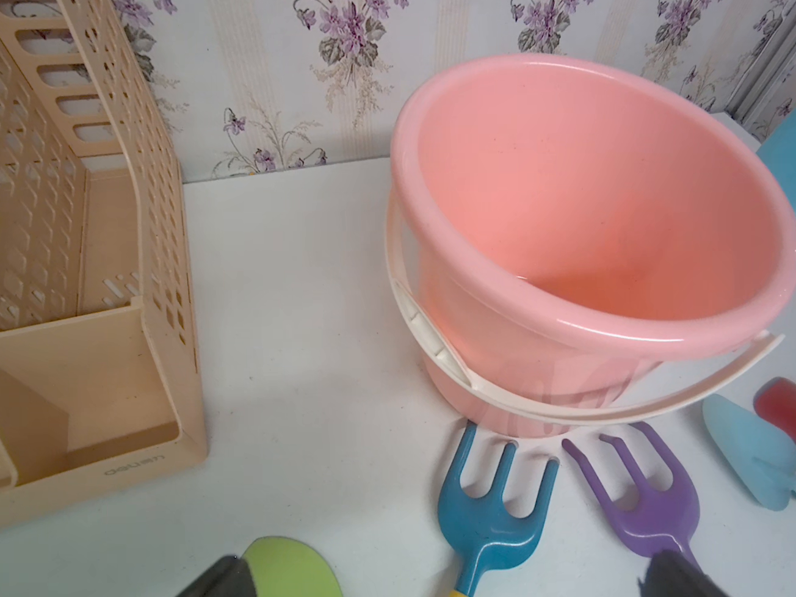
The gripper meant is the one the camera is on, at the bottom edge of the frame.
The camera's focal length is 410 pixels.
How far ahead of your fingertips is the bucket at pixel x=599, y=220, counting only the way the gripper faces? 10.7 inches more.
Where's the blue fork at pixel x=492, y=538 relative to the claw, left or right? Right, no doubt.
How much should the hand move in the plane perpendicular to the gripper's axis to point right at the bucket? Just 4.7 inches right and 0.8 inches up.
Current distance from fingertips to the shovel at pixel x=761, y=454? I estimate 14.0 inches.
